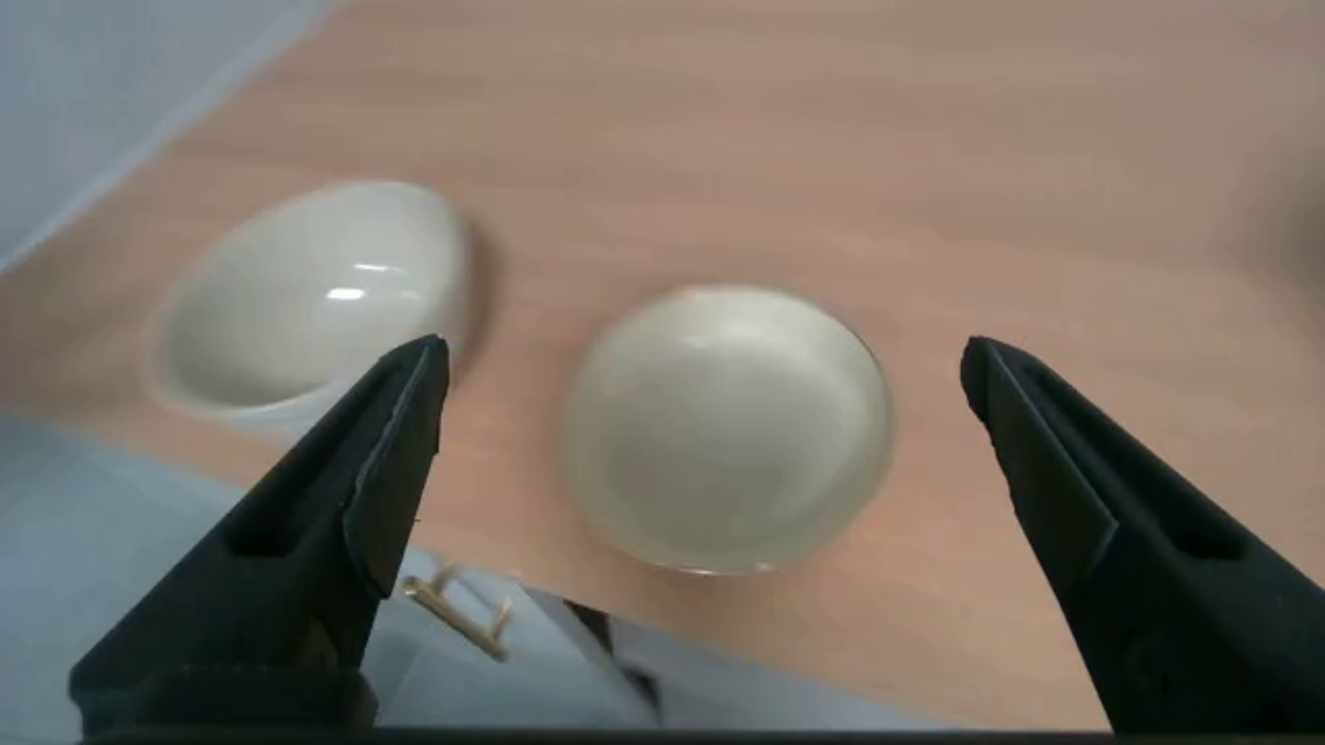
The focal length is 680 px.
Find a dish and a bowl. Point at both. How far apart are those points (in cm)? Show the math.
Dish: pixel (725, 425), depth: about 31.3 cm
Bowl: pixel (311, 292), depth: about 37.4 cm
Gap in the image plane: about 23.2 cm
Depth gap = 37.4 - 31.3 = 6.1 cm
Distance = sqrt(gap in the image plane^2 + depth gap^2) = sqrt(23.2^2 + 6.1^2) = 24.0 cm
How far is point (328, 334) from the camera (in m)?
0.371
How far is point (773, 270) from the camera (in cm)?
36.6
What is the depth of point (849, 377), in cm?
30.3
